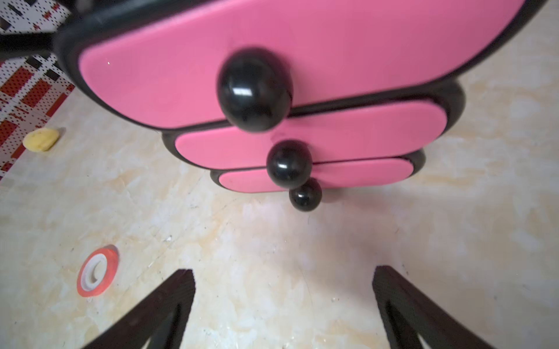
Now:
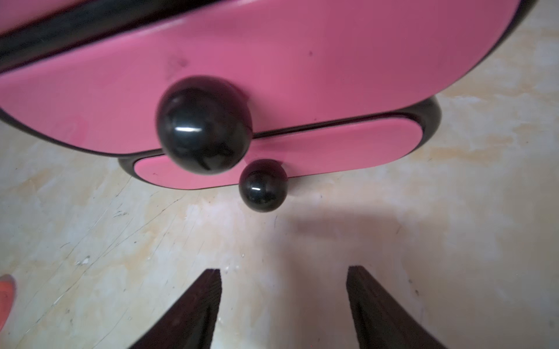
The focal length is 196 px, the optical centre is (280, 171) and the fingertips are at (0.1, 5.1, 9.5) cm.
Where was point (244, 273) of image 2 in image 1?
[286, 253]
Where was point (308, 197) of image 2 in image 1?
[333, 204]
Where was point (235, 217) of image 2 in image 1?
[279, 215]
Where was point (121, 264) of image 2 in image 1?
[196, 242]
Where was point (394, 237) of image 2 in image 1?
[393, 235]
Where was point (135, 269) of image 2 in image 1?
[207, 246]
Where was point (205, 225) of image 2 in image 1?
[257, 219]
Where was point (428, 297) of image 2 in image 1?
[415, 276]
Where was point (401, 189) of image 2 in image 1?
[400, 202]
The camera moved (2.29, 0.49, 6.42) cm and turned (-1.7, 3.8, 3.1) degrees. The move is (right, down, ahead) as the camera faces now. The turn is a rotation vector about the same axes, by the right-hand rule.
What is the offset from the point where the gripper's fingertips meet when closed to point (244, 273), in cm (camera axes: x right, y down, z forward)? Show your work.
Same point in image 1: (286, 253)
Lens distortion: small
Corrected for the turn = (286, 253) rotated by (1.7, -3.8, -3.1) degrees = (277, 246)
Disparity in x = 277 − 244 = 33 px
Pixels from centre = 277 − 280 = -3 px
Depth = (focal length × move right − pixels from centre × move ahead) ÷ disparity = (196 × 2.29 − (-3) × 6.42) ÷ 33 = (448.84 − (-19.26)) ÷ 33 = 468.1 ÷ 33 = 14.2 cm
Right of the camera ≈ -2.6 cm
Down from the camera ≈ 6.9 cm
From the fingertips = (right, down, depth) − fingertips = (-2.6, 6.9, 14.2) − (0.1, 5.1, 9.5) = (-2.7, 1.8, 4.7) cm
Between the fingers? no
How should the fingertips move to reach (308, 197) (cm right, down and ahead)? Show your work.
Same point in image 1: (333, 204)
Lens distortion: small
Corrected for the turn = (333, 204) rotated by (1.7, -3.8, -3.1) degrees = (321, 195)
Disparity in x = 321 − 308 = 13 px
Pixels from centre = 321 − 280 = 41 px
Depth = (focal length × move right − pixels from centre × move ahead) ÷ disparity = (196 × 2.29 − 41 × 6.42) ÷ 13 = (448.84 − 263.22) ÷ 13 = 185.62 ÷ 13 = 14.3 cm
Right of the camera ≈ 2.0 cm
Down from the camera ≈ 1.7 cm
From the fingertips = (right, down, depth) − fingertips = (2.0, 1.7, 14.3) − (0.1, 5.1, 9.5) = (1.9, -3.4, 4.8) cm
Between the fingers? no
